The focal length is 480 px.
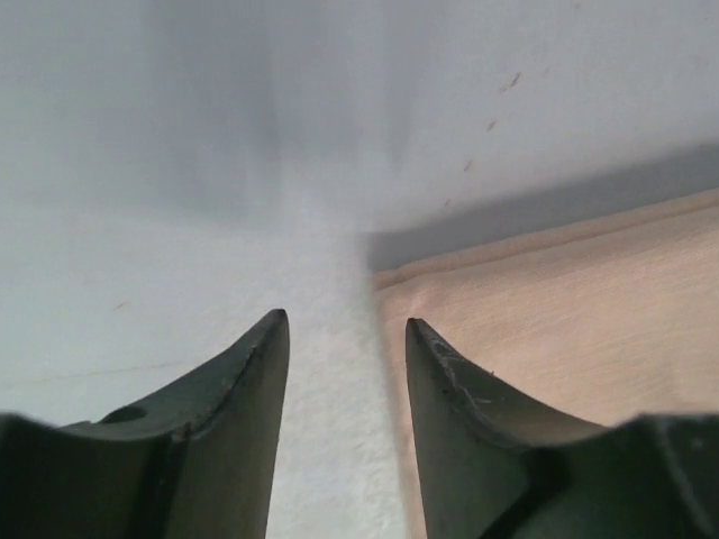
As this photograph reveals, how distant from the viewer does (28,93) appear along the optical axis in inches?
5.26

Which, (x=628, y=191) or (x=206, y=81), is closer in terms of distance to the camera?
(x=206, y=81)

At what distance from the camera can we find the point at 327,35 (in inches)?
5.64

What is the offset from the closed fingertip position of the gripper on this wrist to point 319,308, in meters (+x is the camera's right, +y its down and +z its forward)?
(-0.010, -0.004, 0.033)

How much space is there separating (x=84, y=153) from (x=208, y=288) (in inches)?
2.27

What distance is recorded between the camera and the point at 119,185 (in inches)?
5.87

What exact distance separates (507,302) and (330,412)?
0.087 meters

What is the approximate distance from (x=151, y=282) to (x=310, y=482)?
12.1 centimetres

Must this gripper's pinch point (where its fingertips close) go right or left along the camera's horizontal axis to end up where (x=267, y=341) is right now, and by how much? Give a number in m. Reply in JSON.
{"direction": "left", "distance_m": 0.019}

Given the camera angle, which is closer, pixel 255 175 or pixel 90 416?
pixel 255 175

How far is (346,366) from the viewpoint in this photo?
197 millimetres

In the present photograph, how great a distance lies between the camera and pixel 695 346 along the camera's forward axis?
0.764 feet

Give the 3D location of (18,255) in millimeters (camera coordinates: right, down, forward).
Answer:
(-110, -4, 152)

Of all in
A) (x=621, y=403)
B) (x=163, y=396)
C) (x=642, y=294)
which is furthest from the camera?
(x=621, y=403)

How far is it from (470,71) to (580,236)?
0.081 m

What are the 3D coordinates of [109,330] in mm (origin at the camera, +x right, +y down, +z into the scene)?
(-89, 22, 169)

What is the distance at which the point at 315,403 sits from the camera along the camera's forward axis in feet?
0.663

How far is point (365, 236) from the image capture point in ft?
0.570

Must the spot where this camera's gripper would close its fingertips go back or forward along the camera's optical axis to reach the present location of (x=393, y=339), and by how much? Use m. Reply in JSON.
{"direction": "forward", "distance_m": 0.047}

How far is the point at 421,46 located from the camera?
15.0 cm

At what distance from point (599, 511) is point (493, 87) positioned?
0.472 ft

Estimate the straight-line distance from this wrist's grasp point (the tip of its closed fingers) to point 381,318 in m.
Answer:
0.043

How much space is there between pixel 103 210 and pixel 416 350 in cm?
10.7

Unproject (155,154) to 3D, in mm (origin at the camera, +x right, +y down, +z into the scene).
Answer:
(-63, -36, 147)

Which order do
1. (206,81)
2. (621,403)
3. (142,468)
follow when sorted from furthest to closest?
(621,403)
(206,81)
(142,468)

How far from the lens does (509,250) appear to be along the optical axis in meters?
0.189

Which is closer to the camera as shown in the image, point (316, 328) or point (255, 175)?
point (255, 175)
